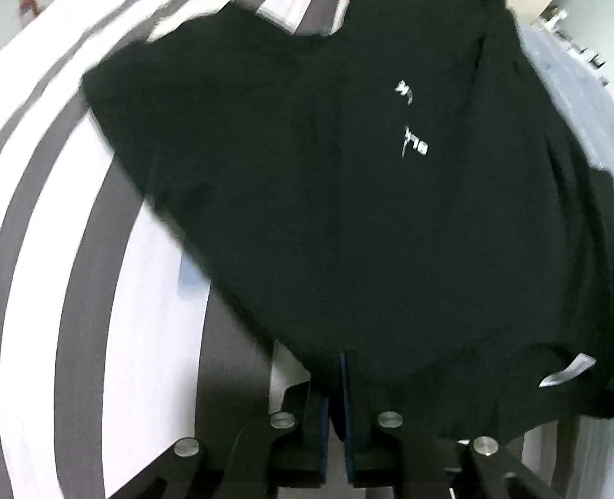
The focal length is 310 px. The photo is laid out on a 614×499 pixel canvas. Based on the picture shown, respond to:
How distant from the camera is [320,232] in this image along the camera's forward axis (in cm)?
13.6

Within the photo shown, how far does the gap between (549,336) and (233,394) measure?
0.178 m

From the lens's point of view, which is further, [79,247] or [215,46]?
[215,46]

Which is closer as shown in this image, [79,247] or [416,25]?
[79,247]

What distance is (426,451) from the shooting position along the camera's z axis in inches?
2.15

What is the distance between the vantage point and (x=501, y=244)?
6.03 inches

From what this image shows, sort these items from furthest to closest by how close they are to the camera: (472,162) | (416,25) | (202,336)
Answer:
(416,25)
(472,162)
(202,336)

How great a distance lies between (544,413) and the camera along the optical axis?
12.2 cm

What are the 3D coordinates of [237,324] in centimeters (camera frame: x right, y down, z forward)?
(-2.9, 3.0, 12.1)

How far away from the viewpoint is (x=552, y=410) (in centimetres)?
12.2

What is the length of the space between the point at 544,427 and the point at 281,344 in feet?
0.563

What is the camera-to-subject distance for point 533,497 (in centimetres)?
3.5

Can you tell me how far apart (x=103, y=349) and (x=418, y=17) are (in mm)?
354

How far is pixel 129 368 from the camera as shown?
4.17 inches

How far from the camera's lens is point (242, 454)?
0.190 ft

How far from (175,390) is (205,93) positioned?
155 mm

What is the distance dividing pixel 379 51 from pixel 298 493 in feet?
0.884

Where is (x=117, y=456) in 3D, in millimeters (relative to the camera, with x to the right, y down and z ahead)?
(-83, 84, 90)

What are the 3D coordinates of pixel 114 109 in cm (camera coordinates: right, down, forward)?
(-12.0, -8.8, 14.8)

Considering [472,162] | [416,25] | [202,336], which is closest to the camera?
[202,336]

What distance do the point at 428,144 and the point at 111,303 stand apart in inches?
7.33

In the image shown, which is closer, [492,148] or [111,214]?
[111,214]

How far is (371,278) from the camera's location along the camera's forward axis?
134mm
